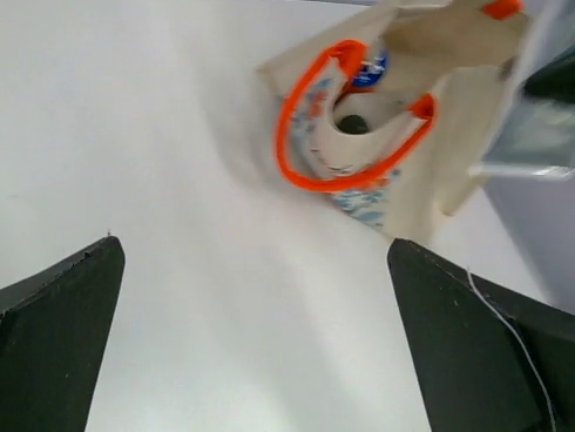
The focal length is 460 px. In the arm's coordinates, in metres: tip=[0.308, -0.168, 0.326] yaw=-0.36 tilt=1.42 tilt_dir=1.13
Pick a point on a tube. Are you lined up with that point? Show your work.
Tube: at (574, 36)
Spot straight below the gripper: (95, 380)
Offset right in the picture ~ 0.202 m
Offset up in the picture ~ 0.174 m
Picture right, in the arm's axes = (cos(yaw), sin(yaw)) = (cos(-0.36), sin(-0.36)) = (0.936, -0.352)
Picture up, in the arm's axes = (-sin(yaw), cos(yaw)) = (0.352, 0.936)
Move = offset right * picture right + offset up * picture up = 0.202 * (0.936, -0.352) + 0.174 * (0.352, 0.936) = (0.250, 0.092) m
Target = tip + move = (0.308, -0.168) + (0.250, 0.092) = (0.558, -0.076) m
Distance to move = sqrt(0.250**2 + 0.092**2) = 0.266 m
Lined up (within 0.02 m)? 0.266 >= 0.02, so no
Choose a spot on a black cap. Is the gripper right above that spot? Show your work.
Black cap: at (353, 125)
Spot straight below the gripper: (95, 380)
Offset right in the picture ~ 0.204 m
Offset up in the picture ~ 0.263 m
Picture right, in the arm's axes = (cos(yaw), sin(yaw)) = (cos(-0.36), sin(-0.36)) = (0.936, -0.352)
Picture up, in the arm's axes = (-sin(yaw), cos(yaw)) = (0.352, 0.936)
Move = offset right * picture right + offset up * picture up = 0.204 * (0.936, -0.352) + 0.263 * (0.352, 0.936) = (0.284, 0.174) m
Target = tip + move = (0.308, -0.168) + (0.284, 0.174) = (0.592, 0.006) m
Distance to move = sqrt(0.284**2 + 0.174**2) = 0.333 m
Lined up (within 0.02 m)? 0.333 >= 0.02, so no
